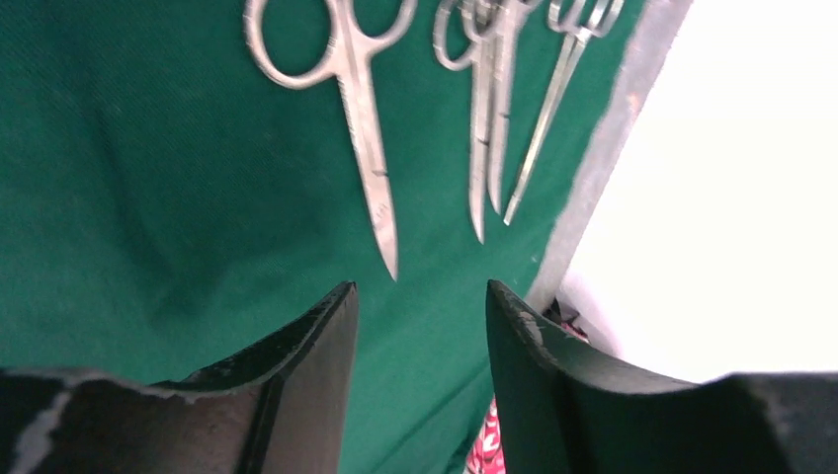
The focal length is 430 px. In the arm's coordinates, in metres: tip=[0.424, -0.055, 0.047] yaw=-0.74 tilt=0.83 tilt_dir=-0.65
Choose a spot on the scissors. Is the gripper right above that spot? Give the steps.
Scissors: at (365, 168)
Where the gripper would land: (355, 244)
Error right in the image ~ 0.009 m
Error up in the image ~ 0.031 m
Image right, in the arm's axes = (cos(yaw), sin(yaw)) = (cos(-0.74), sin(-0.74)) = (0.738, -0.674)
Image up, in the arm's axes = (-sin(yaw), cos(yaw)) = (0.674, 0.738)
Move = error right * image right + error up * image up = 0.009 * (0.738, -0.674) + 0.031 * (0.674, 0.738) = (0.028, 0.017) m
Goal = tip + move = (0.424, -0.055) + (0.028, 0.017) = (0.452, -0.038) m
Distance to move = sqrt(0.028**2 + 0.017**2) = 0.033 m
Lined up (within 0.02 m)? 0.033 >= 0.02, so no
